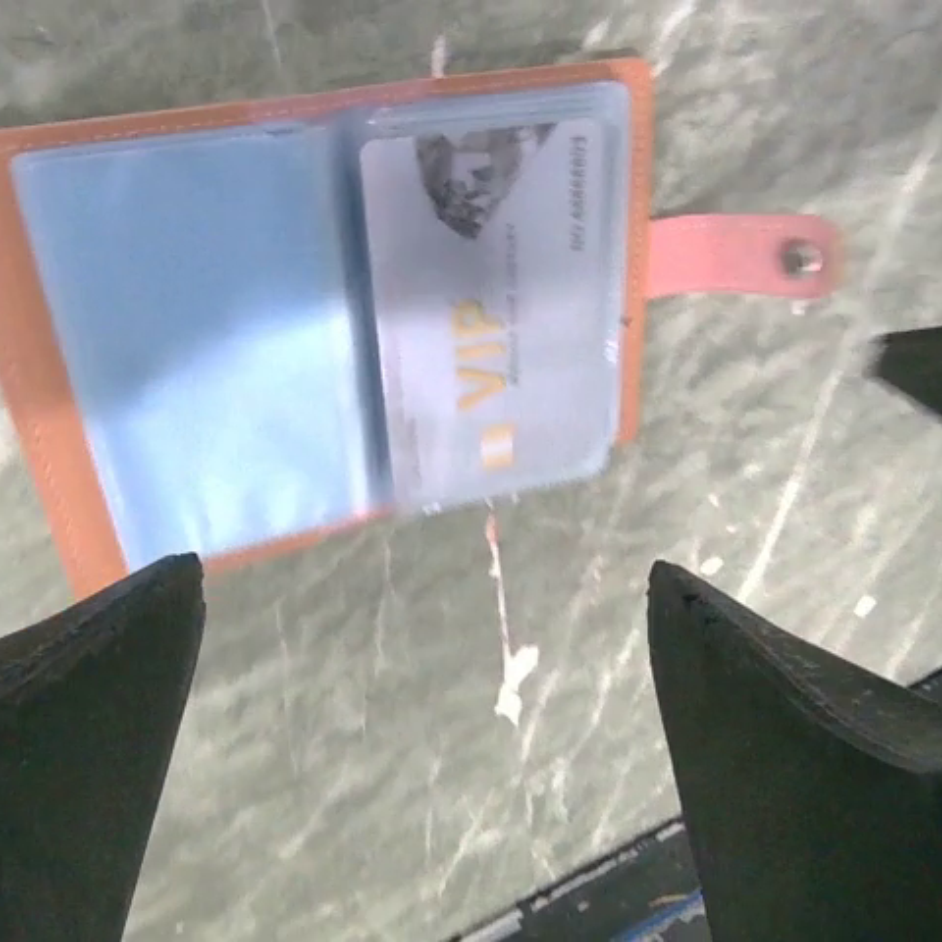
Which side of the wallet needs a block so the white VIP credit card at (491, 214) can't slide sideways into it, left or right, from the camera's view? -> right
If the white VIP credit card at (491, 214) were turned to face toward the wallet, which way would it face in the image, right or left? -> left
